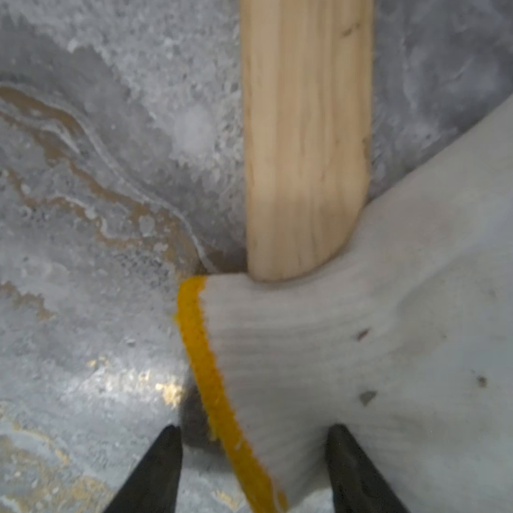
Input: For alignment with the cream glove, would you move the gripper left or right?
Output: right
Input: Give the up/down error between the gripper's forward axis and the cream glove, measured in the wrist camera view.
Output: 3.5 cm up
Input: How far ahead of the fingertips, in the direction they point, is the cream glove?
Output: ~0.7 cm
